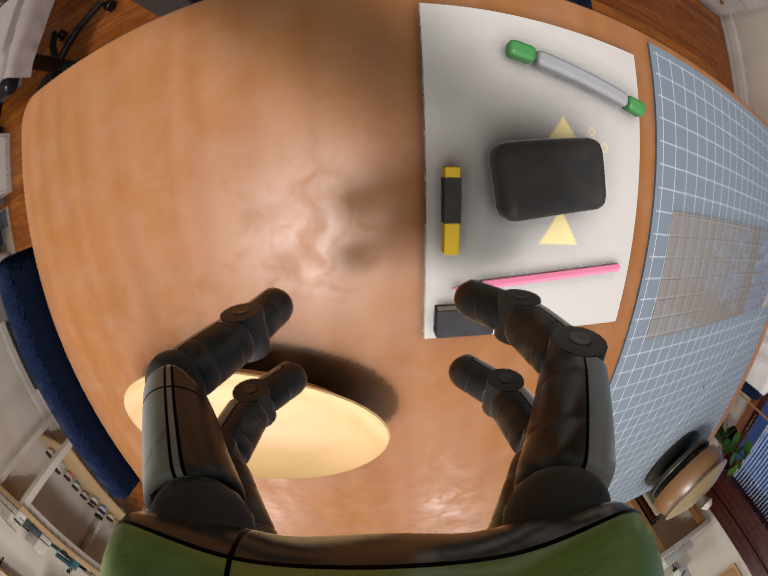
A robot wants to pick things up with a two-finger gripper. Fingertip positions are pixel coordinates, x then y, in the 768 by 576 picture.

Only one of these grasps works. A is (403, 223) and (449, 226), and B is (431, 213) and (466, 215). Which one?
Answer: B

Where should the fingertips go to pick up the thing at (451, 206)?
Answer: [[426, 210], [471, 211]]

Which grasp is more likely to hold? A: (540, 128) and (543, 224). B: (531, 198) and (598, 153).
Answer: A

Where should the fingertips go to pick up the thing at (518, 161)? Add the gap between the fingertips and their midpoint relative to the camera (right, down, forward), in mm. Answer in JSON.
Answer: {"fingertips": [[536, 125], [547, 225]], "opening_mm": 81, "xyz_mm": [125, -88, 213]}

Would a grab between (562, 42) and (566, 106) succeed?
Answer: Yes

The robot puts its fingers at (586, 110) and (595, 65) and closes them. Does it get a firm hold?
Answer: Yes

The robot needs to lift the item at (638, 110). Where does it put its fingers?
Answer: [[578, 99], [580, 63]]

